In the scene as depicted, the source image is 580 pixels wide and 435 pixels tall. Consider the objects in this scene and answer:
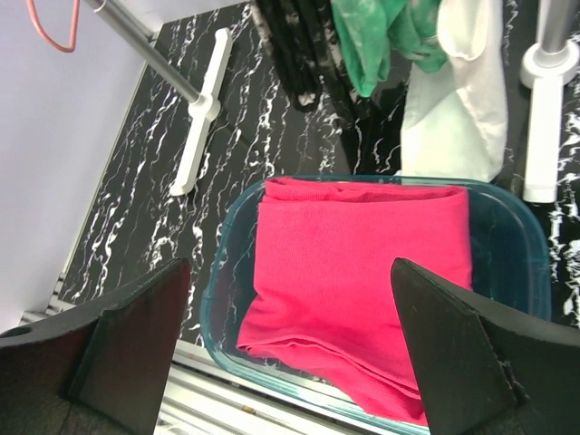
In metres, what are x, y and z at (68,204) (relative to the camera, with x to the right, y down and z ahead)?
(-0.517, -0.039, 0.807)

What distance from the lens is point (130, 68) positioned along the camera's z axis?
3.005 feet

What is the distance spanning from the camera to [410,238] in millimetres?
364

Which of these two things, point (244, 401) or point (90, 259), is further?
point (90, 259)

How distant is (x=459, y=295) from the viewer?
0.10 m

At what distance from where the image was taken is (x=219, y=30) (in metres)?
0.73

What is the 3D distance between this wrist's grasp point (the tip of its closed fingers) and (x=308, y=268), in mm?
286

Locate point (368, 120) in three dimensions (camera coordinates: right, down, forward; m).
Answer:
(0.113, -0.152, 0.535)

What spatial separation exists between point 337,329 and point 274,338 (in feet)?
0.25

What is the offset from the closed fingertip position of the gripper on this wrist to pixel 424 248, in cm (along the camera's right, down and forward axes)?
(13.6, 0.9, 21.3)

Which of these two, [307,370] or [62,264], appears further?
[62,264]

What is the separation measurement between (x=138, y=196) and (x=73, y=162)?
234 millimetres

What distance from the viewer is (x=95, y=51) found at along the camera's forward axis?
830 millimetres

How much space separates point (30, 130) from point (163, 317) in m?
0.82

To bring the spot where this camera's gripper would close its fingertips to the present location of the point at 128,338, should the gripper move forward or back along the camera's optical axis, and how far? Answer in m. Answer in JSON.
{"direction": "back", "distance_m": 0.054}

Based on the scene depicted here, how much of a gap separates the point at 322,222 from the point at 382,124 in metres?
0.21

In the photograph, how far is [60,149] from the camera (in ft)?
2.56

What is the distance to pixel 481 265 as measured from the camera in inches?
15.82

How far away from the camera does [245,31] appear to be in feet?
2.42

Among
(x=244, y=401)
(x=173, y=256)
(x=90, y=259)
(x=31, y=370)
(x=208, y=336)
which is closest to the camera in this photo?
(x=31, y=370)

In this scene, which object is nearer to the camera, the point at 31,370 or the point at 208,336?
the point at 31,370

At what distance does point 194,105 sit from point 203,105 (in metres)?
0.02

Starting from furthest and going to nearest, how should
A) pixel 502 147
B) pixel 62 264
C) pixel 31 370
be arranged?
pixel 62 264, pixel 502 147, pixel 31 370

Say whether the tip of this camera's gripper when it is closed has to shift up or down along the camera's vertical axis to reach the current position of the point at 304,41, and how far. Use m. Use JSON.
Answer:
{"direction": "up", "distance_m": 0.192}

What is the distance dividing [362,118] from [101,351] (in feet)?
1.70

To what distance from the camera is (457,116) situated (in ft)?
1.53

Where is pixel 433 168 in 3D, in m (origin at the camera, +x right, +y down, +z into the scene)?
(0.182, -0.069, 0.460)
